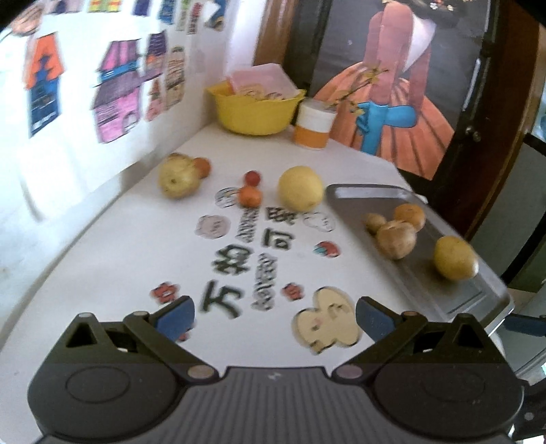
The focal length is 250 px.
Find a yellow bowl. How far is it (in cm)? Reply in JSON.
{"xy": [254, 109], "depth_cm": 45.0}
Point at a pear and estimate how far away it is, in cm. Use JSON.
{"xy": [300, 188], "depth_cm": 29.5}
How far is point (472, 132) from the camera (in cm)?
72.1
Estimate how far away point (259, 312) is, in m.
0.197
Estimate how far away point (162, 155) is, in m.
0.370
